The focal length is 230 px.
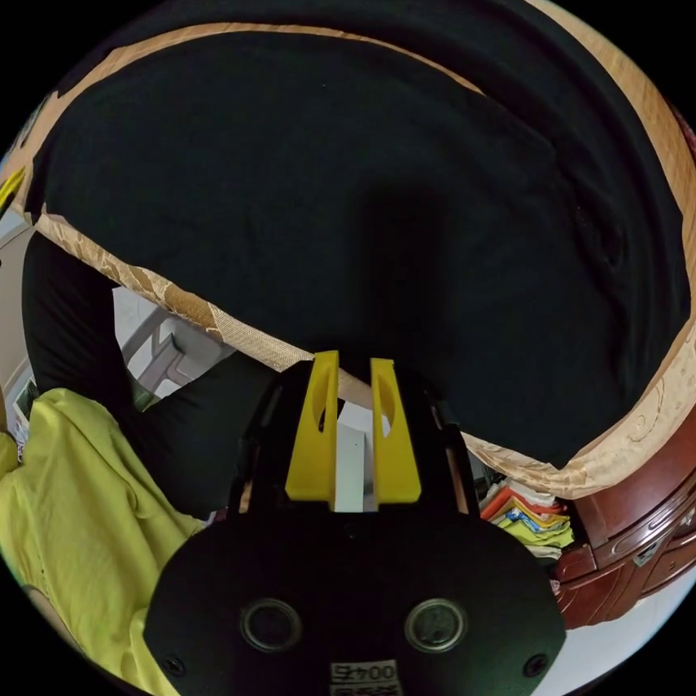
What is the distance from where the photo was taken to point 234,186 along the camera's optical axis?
0.12m

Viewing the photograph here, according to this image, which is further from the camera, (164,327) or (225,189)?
(164,327)

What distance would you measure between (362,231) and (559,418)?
34.9 cm

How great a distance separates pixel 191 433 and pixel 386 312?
321 millimetres

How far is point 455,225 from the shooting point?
0.13 metres

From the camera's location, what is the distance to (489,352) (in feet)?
0.58

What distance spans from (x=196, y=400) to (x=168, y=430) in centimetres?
7.3

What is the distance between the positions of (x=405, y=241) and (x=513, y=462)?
436 mm

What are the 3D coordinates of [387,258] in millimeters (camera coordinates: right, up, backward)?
(26, 60, -144)

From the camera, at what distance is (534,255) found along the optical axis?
0.13 meters

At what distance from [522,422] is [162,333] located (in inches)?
51.28

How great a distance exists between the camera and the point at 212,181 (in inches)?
4.57

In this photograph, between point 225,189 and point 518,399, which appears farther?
point 518,399

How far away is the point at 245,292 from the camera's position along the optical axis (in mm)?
165

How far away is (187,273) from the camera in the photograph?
15.6cm

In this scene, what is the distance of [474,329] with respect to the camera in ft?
0.55

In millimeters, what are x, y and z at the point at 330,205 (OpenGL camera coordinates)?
(-12, 89, -127)

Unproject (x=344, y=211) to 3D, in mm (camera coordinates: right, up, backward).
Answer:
(-3, 86, -128)

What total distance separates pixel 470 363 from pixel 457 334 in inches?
1.43

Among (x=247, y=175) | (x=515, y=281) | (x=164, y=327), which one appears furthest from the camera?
(x=164, y=327)

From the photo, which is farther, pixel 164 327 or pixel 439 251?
pixel 164 327

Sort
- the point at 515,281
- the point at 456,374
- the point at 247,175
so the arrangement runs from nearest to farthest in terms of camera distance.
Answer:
the point at 247,175, the point at 515,281, the point at 456,374

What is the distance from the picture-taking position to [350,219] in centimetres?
13.1
